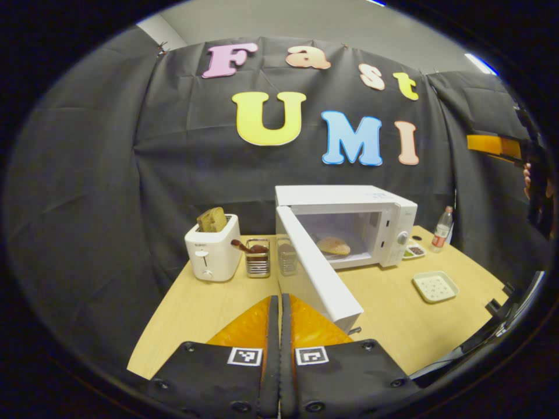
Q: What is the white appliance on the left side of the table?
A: A toaster
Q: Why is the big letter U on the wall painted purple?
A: The letter U is actually yellow, not purple.
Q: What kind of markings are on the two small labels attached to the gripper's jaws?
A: They have black-and-white blocky square patterns, like printed tracking markers.
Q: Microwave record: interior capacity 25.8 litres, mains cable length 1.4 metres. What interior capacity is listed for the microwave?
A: The microwave's listed interior capacity is 25.8 litres.
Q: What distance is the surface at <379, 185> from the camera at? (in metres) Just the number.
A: 0.886
